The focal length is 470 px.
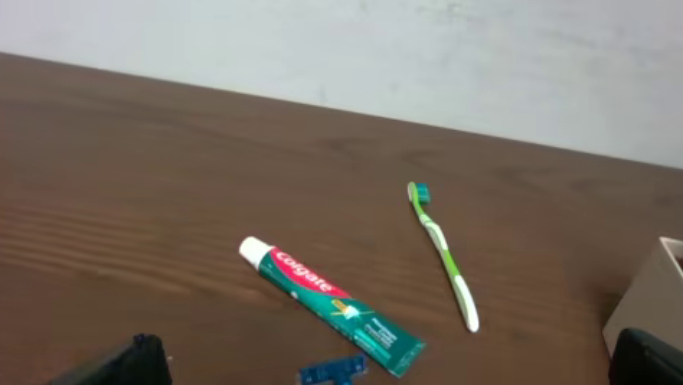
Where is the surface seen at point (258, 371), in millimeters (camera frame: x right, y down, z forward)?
(-48, 106, 281)

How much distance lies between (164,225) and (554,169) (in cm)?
43.9

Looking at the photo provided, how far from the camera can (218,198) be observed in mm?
422

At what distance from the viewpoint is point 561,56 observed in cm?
54.3

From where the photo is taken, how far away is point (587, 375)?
0.991ft

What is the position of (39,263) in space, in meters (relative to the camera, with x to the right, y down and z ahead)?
(-0.204, 0.048, 0.333)

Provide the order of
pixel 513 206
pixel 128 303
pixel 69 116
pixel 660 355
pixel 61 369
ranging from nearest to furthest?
pixel 660 355 < pixel 61 369 < pixel 128 303 < pixel 513 206 < pixel 69 116

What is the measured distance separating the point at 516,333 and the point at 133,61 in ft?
1.818

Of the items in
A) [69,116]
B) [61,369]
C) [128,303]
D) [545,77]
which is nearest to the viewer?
[61,369]

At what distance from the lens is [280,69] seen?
59.7 centimetres

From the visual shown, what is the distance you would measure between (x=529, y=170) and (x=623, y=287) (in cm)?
19.3

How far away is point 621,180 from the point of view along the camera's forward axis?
55.2cm

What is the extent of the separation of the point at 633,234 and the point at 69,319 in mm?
491

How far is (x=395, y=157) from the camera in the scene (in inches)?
20.73

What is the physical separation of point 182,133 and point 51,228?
177 mm

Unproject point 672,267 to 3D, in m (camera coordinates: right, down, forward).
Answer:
(0.196, 0.045, 0.260)

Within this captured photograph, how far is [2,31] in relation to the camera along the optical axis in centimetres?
61.5

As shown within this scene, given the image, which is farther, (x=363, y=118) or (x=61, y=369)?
(x=363, y=118)

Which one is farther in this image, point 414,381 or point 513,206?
point 513,206

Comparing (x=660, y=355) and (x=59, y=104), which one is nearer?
(x=660, y=355)

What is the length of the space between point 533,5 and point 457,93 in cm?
13.3

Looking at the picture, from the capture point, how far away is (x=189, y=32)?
586 mm

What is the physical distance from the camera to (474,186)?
0.493 metres
